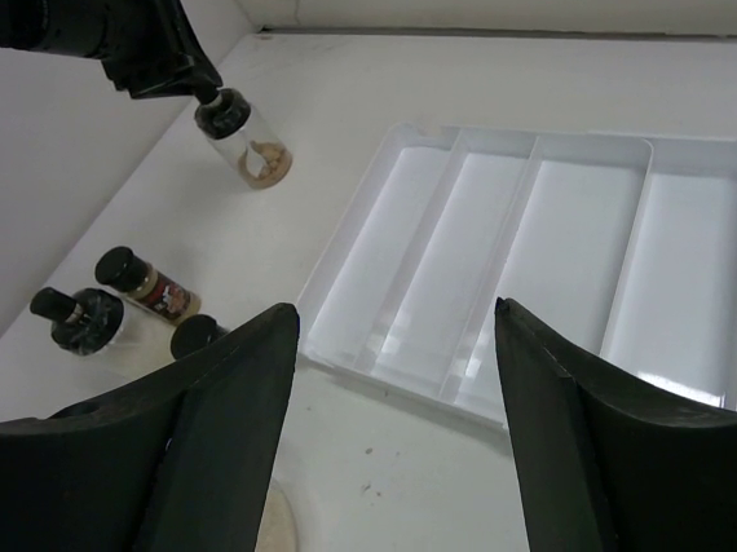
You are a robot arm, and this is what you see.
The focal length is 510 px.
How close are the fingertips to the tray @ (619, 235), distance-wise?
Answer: Approx. 13.2 in
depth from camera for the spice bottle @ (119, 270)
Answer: Approx. 18.3 in
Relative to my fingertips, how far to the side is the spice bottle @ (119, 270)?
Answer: 10.4 in left
